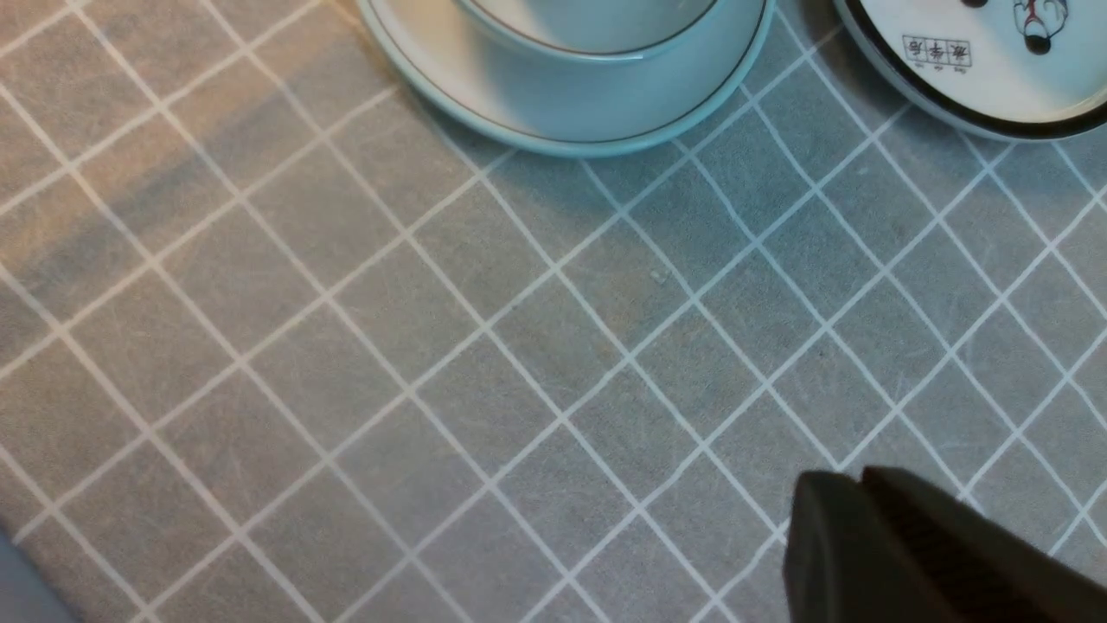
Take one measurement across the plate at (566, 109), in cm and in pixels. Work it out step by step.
Real span ~ 13.7 cm
Opposite edges: (406, 78), (741, 78)
Span in the image = 741 - 406 = 335 px
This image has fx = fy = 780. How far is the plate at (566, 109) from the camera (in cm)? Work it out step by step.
Depth = focal length * real span / span in the image = 780 * 13.7 / 335 = 31.9 cm
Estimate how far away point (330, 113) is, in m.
0.31
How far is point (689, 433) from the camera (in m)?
0.33
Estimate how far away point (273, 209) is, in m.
0.30
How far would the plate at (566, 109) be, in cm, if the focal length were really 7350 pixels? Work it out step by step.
Depth = focal length * real span / span in the image = 7350 * 13.7 / 335 = 300.6 cm
